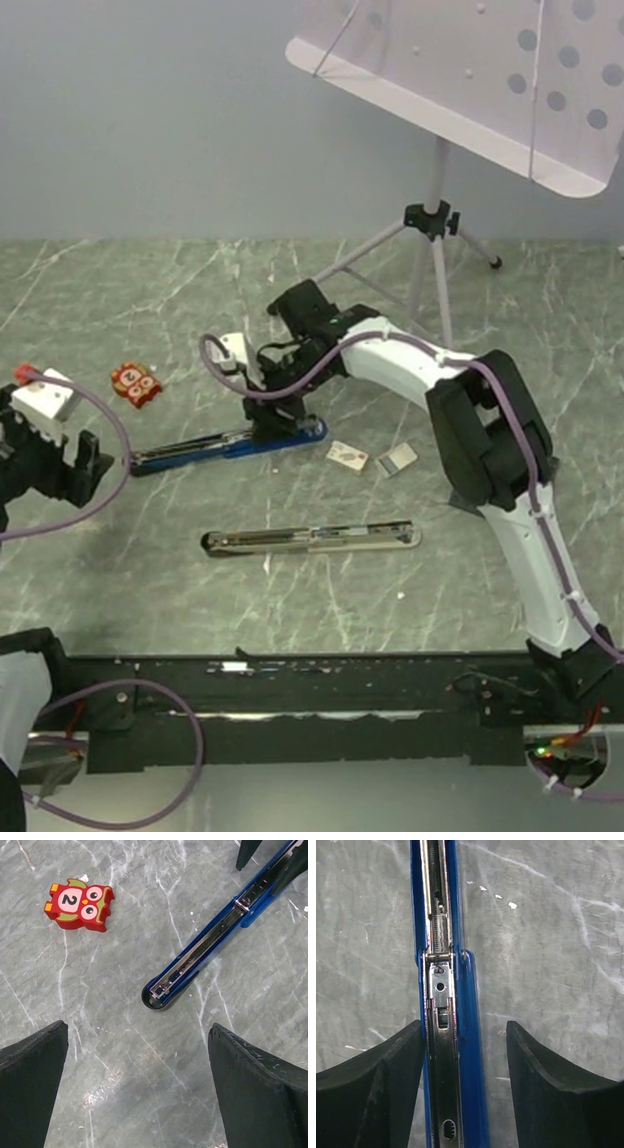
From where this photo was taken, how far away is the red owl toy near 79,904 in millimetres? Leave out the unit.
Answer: 303
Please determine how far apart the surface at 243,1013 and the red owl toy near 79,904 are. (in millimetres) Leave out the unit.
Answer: 211
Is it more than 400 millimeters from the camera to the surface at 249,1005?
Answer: no
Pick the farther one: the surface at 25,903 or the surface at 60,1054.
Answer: surface at 25,903
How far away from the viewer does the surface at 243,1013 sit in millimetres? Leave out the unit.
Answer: 286
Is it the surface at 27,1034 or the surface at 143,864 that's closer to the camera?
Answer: surface at 27,1034
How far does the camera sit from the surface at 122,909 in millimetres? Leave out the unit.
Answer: 320
